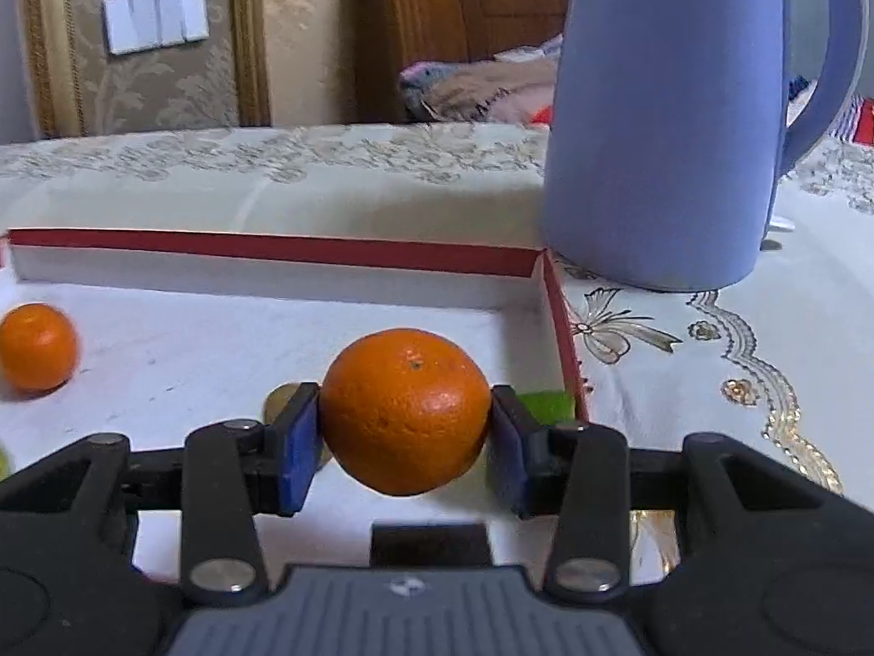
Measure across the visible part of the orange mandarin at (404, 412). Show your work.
Actual size ≈ 3.7 cm
Opposite edges: (404, 328), (404, 496)
Size in the image = 496 - 328 = 168 px
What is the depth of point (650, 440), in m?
0.226
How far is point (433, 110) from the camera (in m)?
1.083
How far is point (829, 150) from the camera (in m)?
0.570
